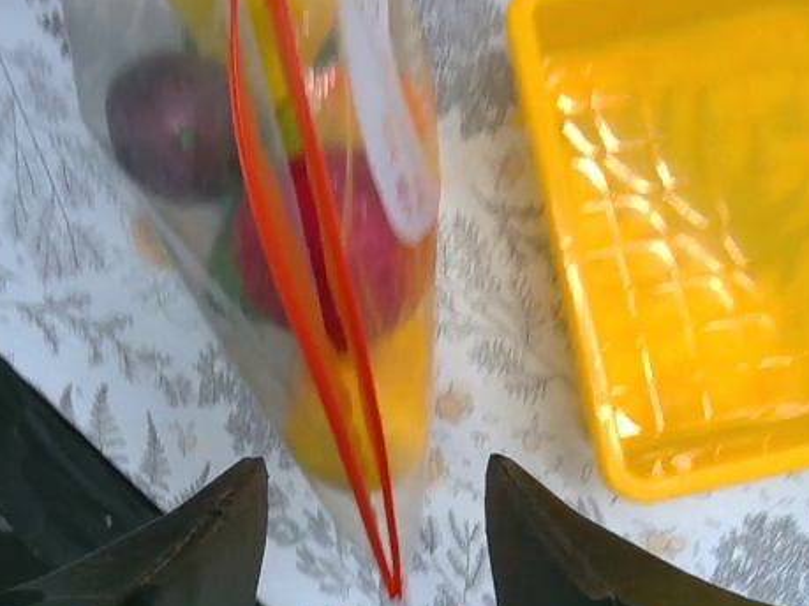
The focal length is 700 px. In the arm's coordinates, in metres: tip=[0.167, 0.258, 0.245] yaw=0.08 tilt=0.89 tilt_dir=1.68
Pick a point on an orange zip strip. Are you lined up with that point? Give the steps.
Orange zip strip: at (281, 245)
Where the gripper would land, going straight down: (381, 454)
Offset right in the picture: about -0.023 m
Offset up in the picture: about 0.052 m
Picture right, in the arm's axes = (cos(yaw), sin(yaw)) = (cos(0.08), sin(0.08)) = (0.997, 0.080)
Picture up, in the arm's axes = (-sin(yaw), cos(yaw)) = (-0.080, 0.997)
Move = offset right * picture right + offset up * picture up = -0.023 * (0.997, 0.080) + 0.052 * (-0.080, 0.997) = (-0.027, 0.050) m
Target = tip + move = (0.167, 0.258) + (-0.027, 0.050) = (0.140, 0.308) m
Distance to move = sqrt((-0.027)^2 + 0.050^2) = 0.057 m
Lined up (within 0.02 m)? 0.057 >= 0.02, so no
